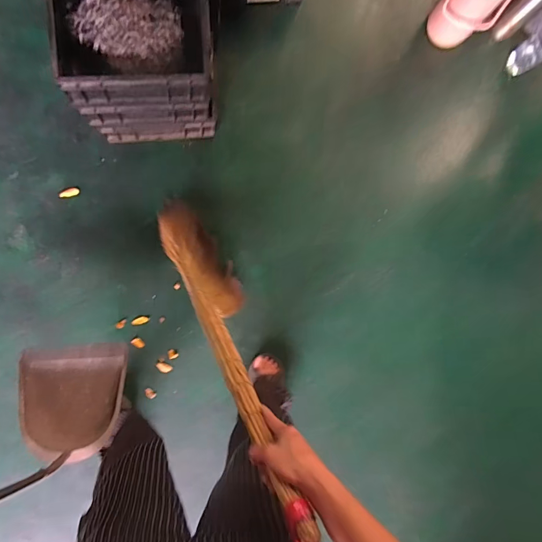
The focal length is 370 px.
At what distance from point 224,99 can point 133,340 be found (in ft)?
2.545

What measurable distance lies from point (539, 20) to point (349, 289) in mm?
883

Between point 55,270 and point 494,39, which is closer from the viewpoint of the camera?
point 55,270

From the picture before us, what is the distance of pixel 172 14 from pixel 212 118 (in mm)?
257

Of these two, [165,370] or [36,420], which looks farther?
[165,370]

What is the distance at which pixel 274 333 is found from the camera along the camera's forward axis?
1.175 meters

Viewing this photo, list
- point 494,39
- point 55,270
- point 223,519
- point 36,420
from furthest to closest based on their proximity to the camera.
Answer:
1. point 494,39
2. point 55,270
3. point 36,420
4. point 223,519

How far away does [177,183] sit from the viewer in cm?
116.4

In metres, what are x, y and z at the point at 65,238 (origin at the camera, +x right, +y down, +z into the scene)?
(-0.651, -0.098, 1.100)

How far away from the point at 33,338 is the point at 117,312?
28.0 centimetres

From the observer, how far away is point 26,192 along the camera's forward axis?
3.594ft

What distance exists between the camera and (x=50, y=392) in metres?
0.819

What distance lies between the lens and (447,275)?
134.8 centimetres

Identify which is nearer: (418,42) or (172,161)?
(172,161)

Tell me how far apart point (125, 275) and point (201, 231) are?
0.910ft

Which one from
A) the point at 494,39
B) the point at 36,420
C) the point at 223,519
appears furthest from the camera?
the point at 494,39

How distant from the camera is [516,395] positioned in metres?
1.409

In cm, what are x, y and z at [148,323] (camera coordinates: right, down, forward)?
(-39.9, 17.1, 112.7)

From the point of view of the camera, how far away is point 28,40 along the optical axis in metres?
1.166

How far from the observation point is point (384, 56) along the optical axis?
129.9 cm

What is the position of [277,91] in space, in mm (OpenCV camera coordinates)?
(4, -515, 1186)

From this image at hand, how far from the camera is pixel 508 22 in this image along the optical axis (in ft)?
4.165

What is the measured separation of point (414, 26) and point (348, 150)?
0.434 m
